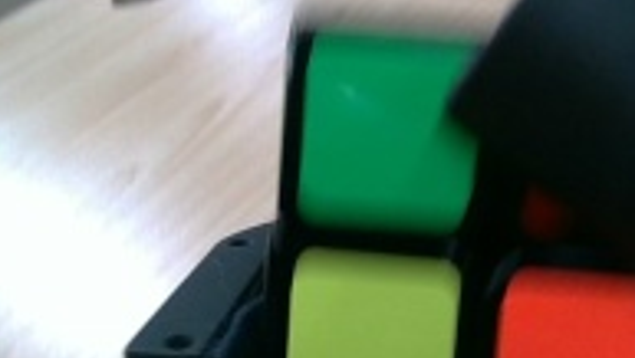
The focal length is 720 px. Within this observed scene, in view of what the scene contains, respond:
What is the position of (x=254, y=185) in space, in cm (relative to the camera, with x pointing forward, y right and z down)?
(27.0, -2.1, 0.3)

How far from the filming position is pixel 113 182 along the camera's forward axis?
30.4 cm

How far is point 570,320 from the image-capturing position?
59 millimetres

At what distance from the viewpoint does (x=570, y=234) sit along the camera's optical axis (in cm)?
6.0

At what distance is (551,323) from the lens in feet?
0.196

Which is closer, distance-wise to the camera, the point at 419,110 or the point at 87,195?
the point at 419,110

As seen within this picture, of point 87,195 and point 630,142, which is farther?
point 87,195

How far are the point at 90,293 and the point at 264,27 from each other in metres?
0.180

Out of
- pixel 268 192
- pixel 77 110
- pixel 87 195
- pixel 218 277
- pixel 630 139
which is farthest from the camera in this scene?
pixel 77 110

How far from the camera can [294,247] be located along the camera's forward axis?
6.8 centimetres

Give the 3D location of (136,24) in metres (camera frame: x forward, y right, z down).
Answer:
(0.434, -0.097, -0.084)

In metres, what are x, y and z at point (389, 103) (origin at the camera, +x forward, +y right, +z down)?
(0.064, 0.007, -0.007)

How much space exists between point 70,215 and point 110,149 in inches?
1.66

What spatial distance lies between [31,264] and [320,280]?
234 millimetres

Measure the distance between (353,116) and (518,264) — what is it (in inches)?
0.77

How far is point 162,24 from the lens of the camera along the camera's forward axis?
42.3 cm

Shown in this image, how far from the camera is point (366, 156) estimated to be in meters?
0.065

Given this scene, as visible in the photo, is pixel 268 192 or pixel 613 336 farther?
pixel 268 192

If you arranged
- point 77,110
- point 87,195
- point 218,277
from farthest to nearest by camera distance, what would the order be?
point 77,110 > point 87,195 > point 218,277

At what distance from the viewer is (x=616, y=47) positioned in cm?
5.2

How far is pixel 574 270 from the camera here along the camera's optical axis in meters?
0.059

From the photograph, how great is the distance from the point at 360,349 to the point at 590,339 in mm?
21
